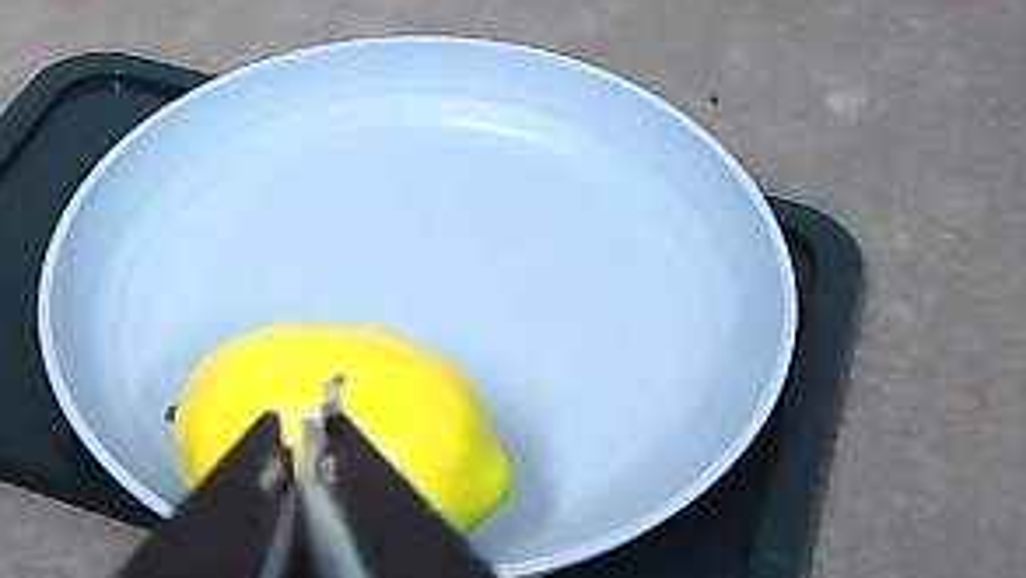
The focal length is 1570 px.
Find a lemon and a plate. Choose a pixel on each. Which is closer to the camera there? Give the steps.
Lemon: pixel (418, 418), depth ~ 34.8 cm
Plate: pixel (446, 208), depth ~ 46.2 cm
Compare the depths: 34.8 < 46.2
Closer to the camera: lemon
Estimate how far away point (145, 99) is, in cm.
52.2
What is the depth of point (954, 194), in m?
0.472
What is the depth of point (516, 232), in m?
0.453
